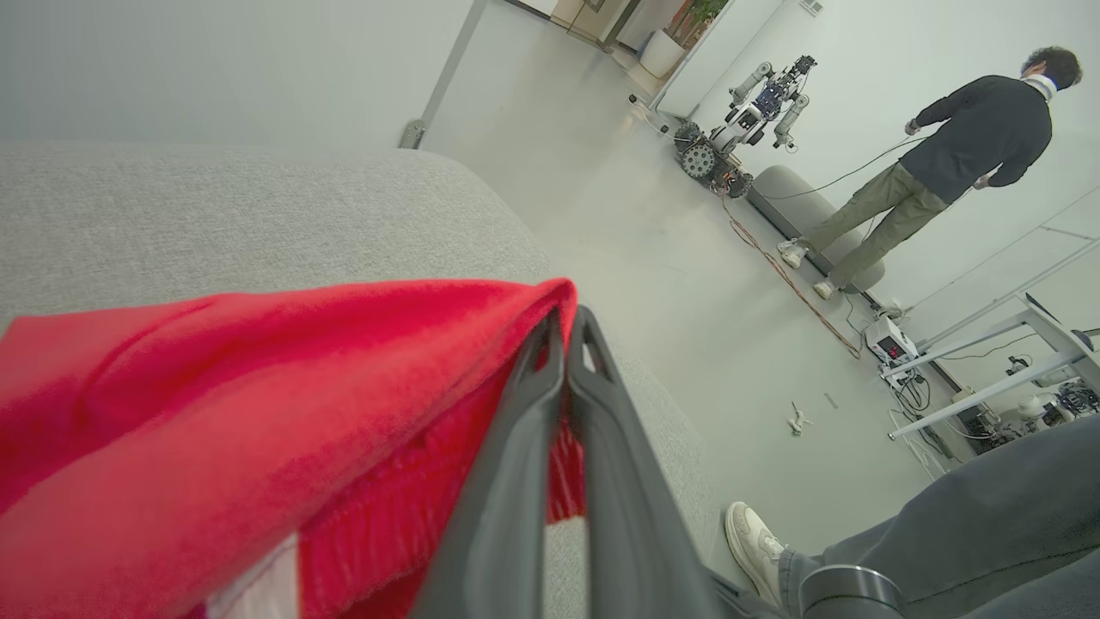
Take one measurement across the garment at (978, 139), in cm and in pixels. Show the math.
Real size ≈ 49.3 cm
Opposite edges: (953, 93), (1003, 185)
Size in the image = sqrt((1003 - 953)^2 + (185 - 93)^2) = 105 px
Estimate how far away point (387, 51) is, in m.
0.577
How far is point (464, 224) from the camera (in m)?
0.405
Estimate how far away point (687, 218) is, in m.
2.075
